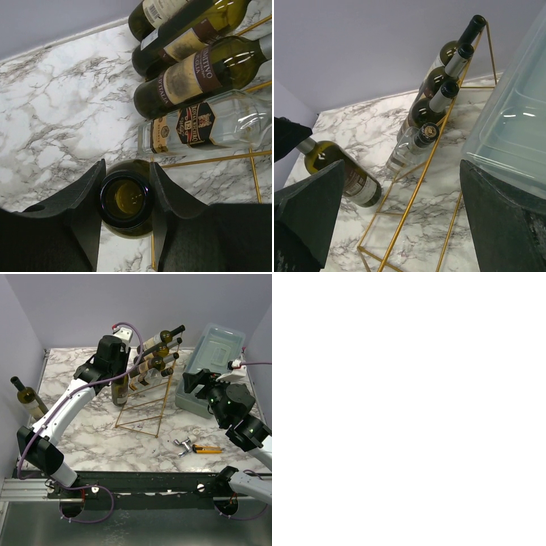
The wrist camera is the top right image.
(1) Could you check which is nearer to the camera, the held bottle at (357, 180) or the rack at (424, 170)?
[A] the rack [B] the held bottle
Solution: [A]
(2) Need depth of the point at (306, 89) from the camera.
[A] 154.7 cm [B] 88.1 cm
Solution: [B]
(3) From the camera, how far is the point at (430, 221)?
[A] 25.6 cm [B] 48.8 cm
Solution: [B]
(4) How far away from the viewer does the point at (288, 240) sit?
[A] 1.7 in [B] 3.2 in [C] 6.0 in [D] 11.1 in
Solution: [B]
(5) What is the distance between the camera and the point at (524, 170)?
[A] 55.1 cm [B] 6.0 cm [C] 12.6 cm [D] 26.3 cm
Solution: [D]
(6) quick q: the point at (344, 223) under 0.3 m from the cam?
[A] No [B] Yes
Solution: [A]
